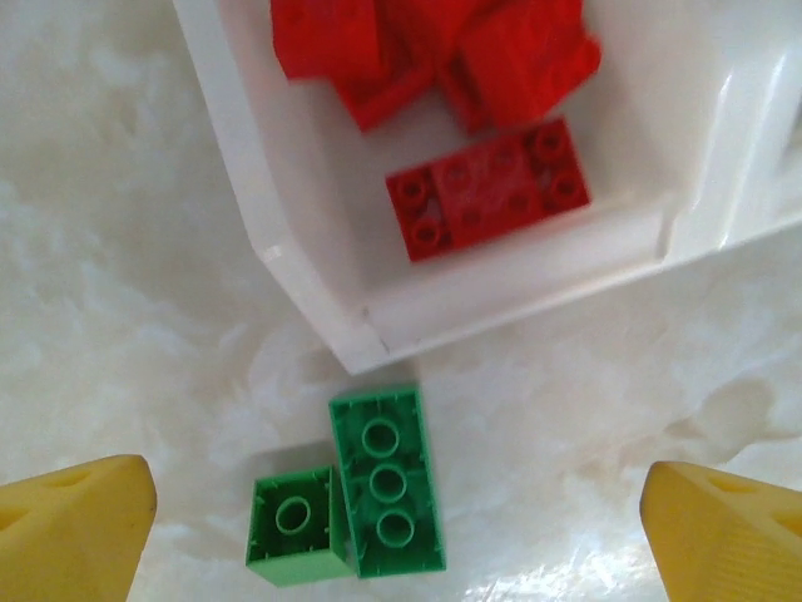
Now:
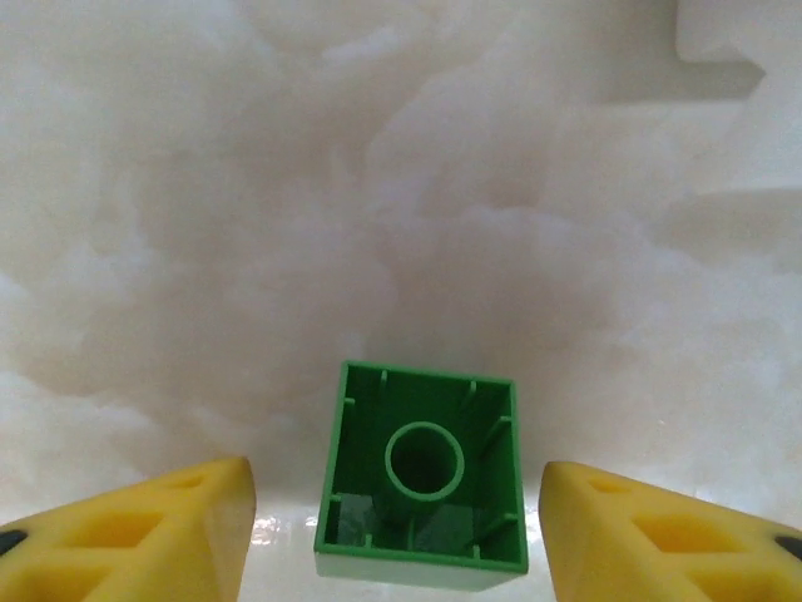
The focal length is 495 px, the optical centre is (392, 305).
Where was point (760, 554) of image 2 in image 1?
on the gripper
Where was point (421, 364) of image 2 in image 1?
[302, 467]
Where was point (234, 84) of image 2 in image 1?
[185, 366]
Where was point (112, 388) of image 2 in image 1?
[168, 517]
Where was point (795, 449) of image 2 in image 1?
[510, 460]
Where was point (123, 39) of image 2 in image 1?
[137, 362]
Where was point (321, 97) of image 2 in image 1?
[221, 360]
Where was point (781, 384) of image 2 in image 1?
[486, 427]
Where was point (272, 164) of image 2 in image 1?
[209, 395]
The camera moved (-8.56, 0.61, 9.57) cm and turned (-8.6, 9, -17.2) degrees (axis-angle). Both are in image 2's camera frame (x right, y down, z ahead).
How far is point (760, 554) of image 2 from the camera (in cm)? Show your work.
In image 1: it moves with the camera, so can't triangulate
Estimated depth ≈ 6.1 cm
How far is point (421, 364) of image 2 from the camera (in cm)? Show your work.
In image 1: (302, 467)
Lens distortion: small
Corrected for the turn = (302, 467) rotated by (8.6, -9, 17.2) degrees = (190, 349)
Shift in x = 190 - 421 = -231 px
Pixels from centre = 190 - 392 = -202 px
Depth = (focal length * move right - pixels from centre * move ahead) / shift = (495 * (-8.56) - (-202) * 9.57) / (-231) = (-4237.2 - (-1933.14)) / (-231) = -2304.06 / (-231) = 10.0 cm
